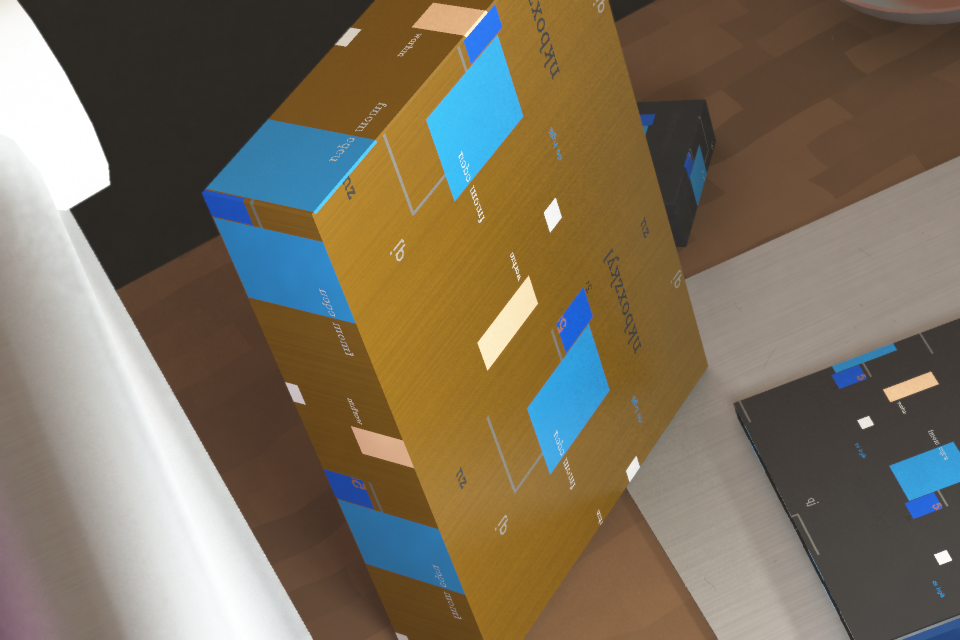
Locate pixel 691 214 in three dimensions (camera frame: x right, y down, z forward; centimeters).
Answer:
(10.8, -5.4, 121.5)

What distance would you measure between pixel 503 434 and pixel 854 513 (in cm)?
16.2

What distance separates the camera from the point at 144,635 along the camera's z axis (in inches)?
21.41

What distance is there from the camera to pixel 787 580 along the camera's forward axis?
1.027 m

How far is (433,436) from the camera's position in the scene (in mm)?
949

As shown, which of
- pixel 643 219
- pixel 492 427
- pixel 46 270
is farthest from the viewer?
pixel 643 219

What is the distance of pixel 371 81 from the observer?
90.7 centimetres

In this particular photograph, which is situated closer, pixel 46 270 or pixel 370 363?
pixel 46 270

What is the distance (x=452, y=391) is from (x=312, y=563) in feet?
0.627

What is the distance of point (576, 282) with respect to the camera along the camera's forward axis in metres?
1.018

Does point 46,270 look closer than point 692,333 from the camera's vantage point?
Yes

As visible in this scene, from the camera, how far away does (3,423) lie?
0.591m

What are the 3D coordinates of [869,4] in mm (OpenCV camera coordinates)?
(213, -172, 1297)

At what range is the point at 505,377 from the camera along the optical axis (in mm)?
986

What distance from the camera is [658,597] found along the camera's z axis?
104.1cm

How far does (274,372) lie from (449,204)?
1.034ft

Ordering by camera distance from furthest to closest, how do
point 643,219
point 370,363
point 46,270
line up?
point 643,219, point 370,363, point 46,270

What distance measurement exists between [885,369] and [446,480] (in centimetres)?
24.0

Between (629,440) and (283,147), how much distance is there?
26.8 cm

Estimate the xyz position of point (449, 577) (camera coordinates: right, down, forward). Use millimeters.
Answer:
(-13, 107, 990)

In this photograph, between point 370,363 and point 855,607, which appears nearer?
point 370,363

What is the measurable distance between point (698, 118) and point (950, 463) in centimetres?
27.2

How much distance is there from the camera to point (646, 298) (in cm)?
107.2
